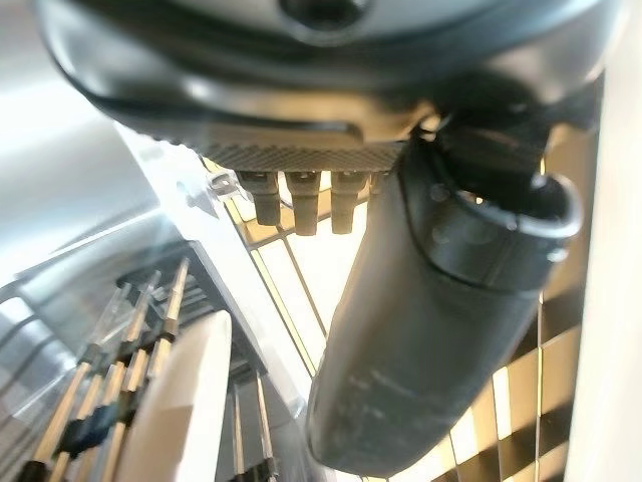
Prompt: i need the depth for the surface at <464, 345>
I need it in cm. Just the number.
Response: 6.4

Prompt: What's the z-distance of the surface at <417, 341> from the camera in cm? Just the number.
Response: 6.6

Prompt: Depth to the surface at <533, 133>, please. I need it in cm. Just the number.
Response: 5.1

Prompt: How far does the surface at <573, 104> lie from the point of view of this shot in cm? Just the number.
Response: 4.9

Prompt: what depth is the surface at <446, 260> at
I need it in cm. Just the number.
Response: 5.6

